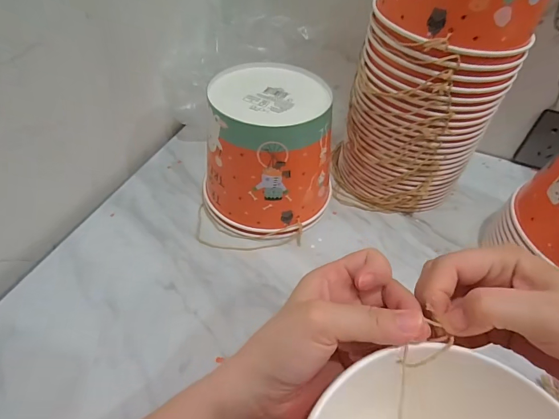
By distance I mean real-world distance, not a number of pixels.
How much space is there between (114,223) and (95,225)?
0.89 inches

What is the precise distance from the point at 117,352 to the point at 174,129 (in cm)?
32.8

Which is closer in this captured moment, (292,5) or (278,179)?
(278,179)

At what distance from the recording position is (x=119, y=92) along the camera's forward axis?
0.427 metres

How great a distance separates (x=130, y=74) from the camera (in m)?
0.436

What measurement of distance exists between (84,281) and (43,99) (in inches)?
7.20

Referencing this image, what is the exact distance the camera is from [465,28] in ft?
0.977

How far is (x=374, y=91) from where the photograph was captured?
1.254ft

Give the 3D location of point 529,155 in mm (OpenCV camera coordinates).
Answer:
(381, -83, 521)

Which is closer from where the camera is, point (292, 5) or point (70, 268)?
point (70, 268)

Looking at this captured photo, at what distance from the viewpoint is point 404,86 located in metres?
0.349

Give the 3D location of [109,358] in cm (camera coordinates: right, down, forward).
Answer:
(-15.4, 13.5, 32.9)

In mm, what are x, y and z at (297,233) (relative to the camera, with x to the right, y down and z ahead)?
(22, 28, 420)

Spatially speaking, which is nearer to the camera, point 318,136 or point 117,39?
point 318,136

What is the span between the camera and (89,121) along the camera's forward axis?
400 millimetres

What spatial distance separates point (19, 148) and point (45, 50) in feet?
0.308

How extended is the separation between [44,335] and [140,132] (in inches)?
10.31

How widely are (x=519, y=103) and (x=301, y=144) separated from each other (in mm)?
370

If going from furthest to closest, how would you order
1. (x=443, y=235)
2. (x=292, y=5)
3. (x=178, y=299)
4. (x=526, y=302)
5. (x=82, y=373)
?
(x=292, y=5) > (x=443, y=235) > (x=178, y=299) > (x=82, y=373) > (x=526, y=302)

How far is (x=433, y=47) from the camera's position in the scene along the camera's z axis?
0.311 metres

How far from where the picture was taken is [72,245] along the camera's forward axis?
412 mm

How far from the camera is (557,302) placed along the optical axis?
177 mm

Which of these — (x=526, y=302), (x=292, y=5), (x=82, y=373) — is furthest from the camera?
(x=292, y=5)
